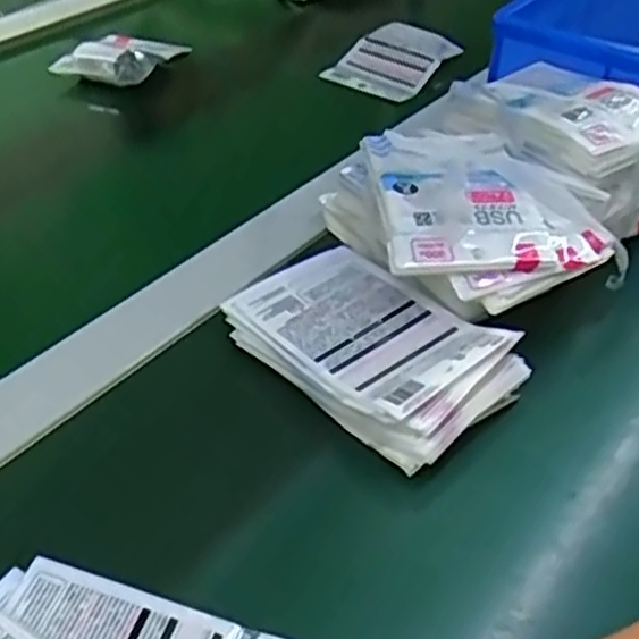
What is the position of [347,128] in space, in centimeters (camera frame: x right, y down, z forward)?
(3.0, -20.4, 89.2)

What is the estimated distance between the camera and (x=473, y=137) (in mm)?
605

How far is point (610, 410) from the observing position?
0.521 meters

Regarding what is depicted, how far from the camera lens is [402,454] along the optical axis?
457 mm

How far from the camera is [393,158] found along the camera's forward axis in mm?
572

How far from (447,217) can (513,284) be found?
0.191ft

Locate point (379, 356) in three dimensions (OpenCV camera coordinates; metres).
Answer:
(0.036, 0.022, 0.496)

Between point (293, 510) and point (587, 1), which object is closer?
point (293, 510)

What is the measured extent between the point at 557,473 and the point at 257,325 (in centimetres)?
20.1

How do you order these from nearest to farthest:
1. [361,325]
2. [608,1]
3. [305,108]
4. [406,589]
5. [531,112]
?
[406,589] < [361,325] < [531,112] < [608,1] < [305,108]

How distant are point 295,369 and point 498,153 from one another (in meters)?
0.217

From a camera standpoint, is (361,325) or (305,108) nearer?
(361,325)

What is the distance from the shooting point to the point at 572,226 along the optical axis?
1.792ft

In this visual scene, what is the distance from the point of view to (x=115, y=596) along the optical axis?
391mm

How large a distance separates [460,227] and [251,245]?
0.163 metres

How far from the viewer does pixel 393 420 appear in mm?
450

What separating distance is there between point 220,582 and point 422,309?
0.206 m

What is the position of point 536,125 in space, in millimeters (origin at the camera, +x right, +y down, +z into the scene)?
(150, -134, 579)

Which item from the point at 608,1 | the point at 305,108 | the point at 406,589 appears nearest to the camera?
the point at 406,589

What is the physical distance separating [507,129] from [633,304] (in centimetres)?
15.1

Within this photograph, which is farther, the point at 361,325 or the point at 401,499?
the point at 361,325

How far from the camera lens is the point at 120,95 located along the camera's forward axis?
32.46 inches

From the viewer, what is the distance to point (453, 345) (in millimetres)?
495
